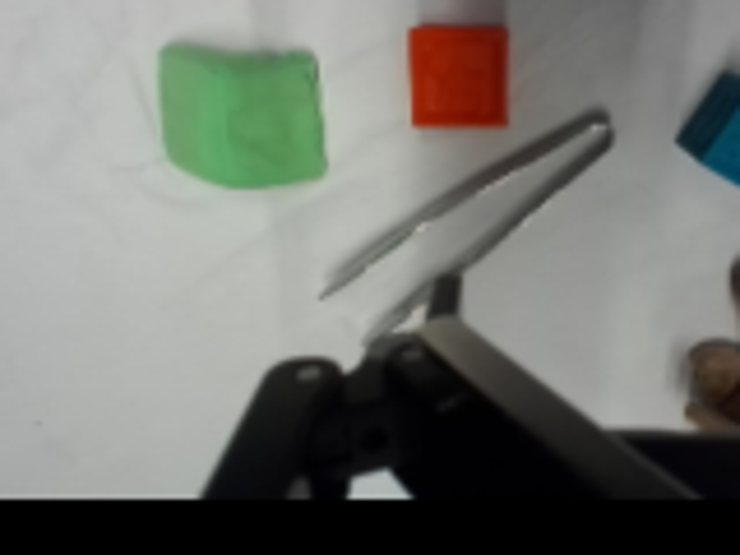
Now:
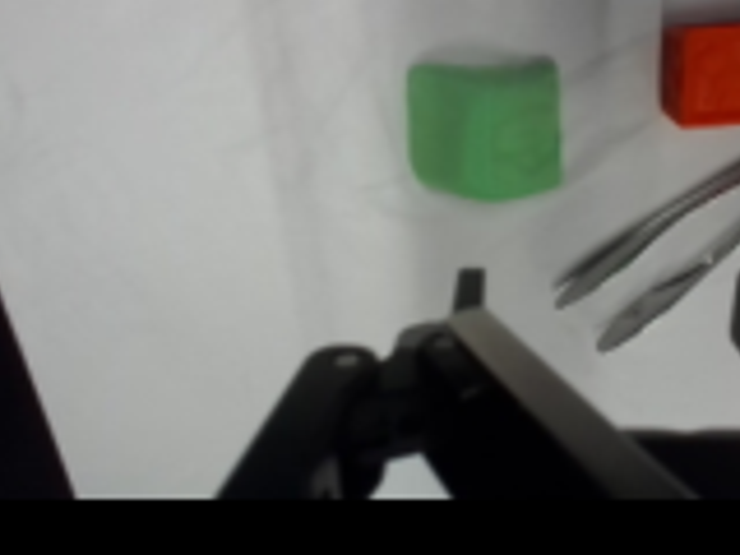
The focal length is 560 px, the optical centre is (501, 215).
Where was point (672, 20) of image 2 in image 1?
[423, 21]
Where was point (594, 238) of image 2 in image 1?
[362, 232]
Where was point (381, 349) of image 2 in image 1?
[149, 336]
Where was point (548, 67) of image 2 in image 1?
[304, 58]
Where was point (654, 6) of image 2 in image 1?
[409, 6]
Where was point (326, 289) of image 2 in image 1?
[87, 271]
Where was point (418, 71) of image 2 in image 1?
[170, 52]
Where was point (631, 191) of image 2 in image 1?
[396, 188]
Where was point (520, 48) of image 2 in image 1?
[278, 37]
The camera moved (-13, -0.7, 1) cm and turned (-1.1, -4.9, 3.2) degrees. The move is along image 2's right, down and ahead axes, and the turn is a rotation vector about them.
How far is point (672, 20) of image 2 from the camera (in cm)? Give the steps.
Match in image 1: (423, 21)
Lens distortion: small
Without the rotation = (423, 21) rotated by (1.1, 4.9, -3.2) degrees = (460, 14)
Parallax in x = 460 - 672 = -212 px
Pixels from centre = 460 - 501 = -41 px
Depth = (focal length × move right - pixels from centre × move ahead) / parallax = (560 × (-13) - (-41) × 1) / (-212) = (-7280 - (-41)) / (-212) = -7239 / (-212) = 34.1 cm
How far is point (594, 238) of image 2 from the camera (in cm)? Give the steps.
Match in image 1: (362, 232)
Lens distortion: small
Without the rotation = (362, 232) rotated by (1.1, 4.9, -3.2) degrees = (413, 227)
Parallax in x = 413 - 594 = -181 px
Pixels from centre = 413 - 501 = -88 px
Depth = (focal length × move right - pixels from centre × move ahead) / parallax = (560 × (-13) - (-88) × 1) / (-181) = (-7280 - (-88)) / (-181) = -7192 / (-181) = 39.7 cm
